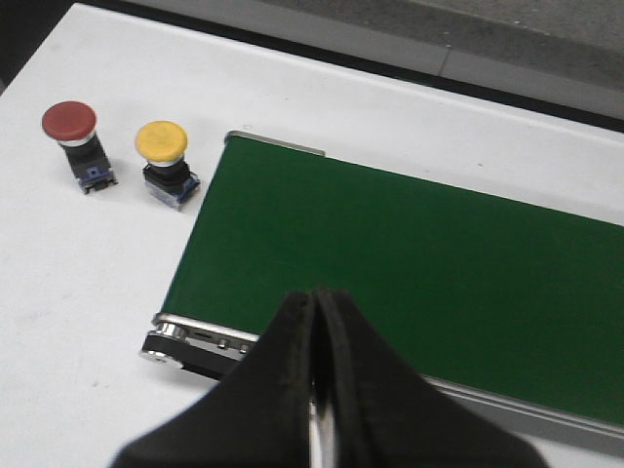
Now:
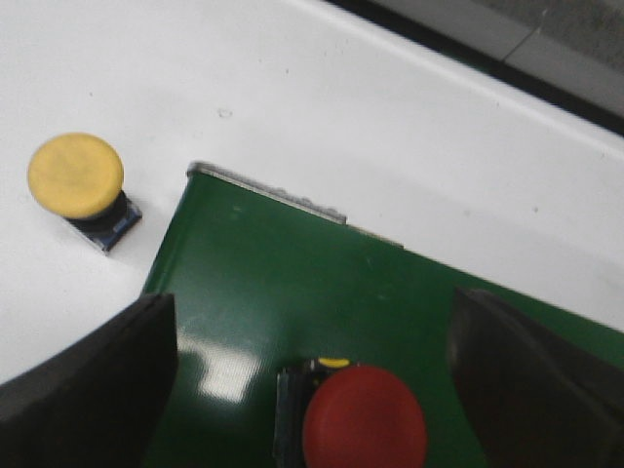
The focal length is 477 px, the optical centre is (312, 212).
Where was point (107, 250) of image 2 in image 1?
[179, 203]
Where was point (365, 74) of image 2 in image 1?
[340, 95]
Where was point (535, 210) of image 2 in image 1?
[477, 166]
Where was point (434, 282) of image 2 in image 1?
[384, 184]
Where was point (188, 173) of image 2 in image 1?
[225, 140]
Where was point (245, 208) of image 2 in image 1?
[259, 152]
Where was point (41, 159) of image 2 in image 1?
[142, 133]
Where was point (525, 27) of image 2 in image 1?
[440, 47]
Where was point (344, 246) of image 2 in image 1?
[323, 168]
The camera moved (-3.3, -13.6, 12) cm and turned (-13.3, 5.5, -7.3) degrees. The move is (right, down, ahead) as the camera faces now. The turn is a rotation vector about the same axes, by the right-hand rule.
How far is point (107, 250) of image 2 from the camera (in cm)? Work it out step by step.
In image 1: (179, 203)
Lens distortion: small
Without the rotation = (179, 203) rotated by (13.3, -5.5, 7.3) degrees = (132, 66)
Disparity in y = 66 - 250 = -184 px
Pixels from centre = 66 - 212 = -146 px
Depth = (focal length × move down - pixels from centre × move ahead) / disparity = (477 × (-13.6) - (-146) × 12) / (-184) = (-6487.2 - (-1752)) / (-184) = -4735.2 / (-184) = 25.7 cm
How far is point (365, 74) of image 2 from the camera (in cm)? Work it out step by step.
In image 1: (340, 95)
Lens distortion: small
Without the rotation = (340, 95) rotated by (13.3, -5.5, 7.3) degrees = (318, -29)
Disparity in y = -29 - 74 = -103 px
Pixels from centre = -29 - 212 = -241 px
Depth = (focal length × move down - pixels from centre × move ahead) / disparity = (477 × (-13.6) - (-241) × 12) / (-103) = (-6487.2 - (-2892)) / (-103) = -3595.2 / (-103) = 34.9 cm
